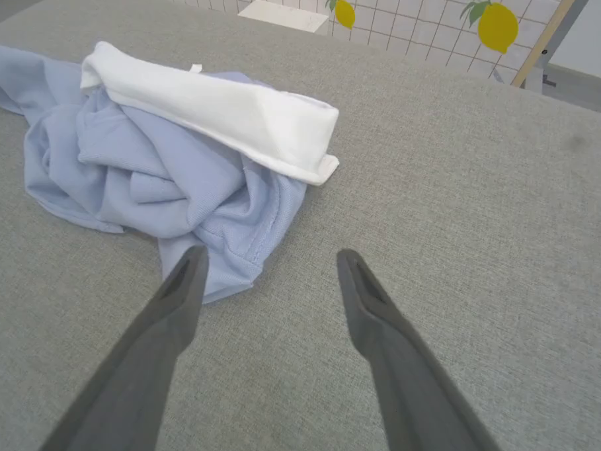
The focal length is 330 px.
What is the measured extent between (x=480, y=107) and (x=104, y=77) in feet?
1.023

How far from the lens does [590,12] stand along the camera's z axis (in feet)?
2.535

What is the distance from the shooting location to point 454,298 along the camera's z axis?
8.11 inches

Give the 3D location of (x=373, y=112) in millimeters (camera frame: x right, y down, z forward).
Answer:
(63, -99, 295)

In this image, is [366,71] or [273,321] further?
[366,71]

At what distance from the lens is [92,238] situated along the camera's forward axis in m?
0.214

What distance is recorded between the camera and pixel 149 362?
65 millimetres

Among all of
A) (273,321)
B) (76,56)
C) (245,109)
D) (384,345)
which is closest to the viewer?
(384,345)

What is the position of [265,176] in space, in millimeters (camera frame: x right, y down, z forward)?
(-20, -28, 184)

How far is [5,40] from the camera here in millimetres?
359

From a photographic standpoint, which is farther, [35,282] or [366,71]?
[366,71]

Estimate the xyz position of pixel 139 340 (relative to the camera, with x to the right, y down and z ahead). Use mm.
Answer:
(-35, 25, 67)

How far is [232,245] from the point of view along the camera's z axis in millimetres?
177

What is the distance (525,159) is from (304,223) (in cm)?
18.8

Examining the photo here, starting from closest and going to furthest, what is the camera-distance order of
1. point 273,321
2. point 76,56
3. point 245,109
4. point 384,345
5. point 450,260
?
point 384,345 → point 245,109 → point 273,321 → point 450,260 → point 76,56

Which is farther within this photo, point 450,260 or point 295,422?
point 450,260

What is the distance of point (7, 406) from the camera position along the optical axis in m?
0.171

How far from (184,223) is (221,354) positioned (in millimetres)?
79

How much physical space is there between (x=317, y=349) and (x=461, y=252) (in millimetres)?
113

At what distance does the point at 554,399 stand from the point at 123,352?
0.706 ft

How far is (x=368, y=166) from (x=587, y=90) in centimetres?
98.4

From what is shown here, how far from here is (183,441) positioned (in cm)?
16.8

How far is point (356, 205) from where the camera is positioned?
237 mm
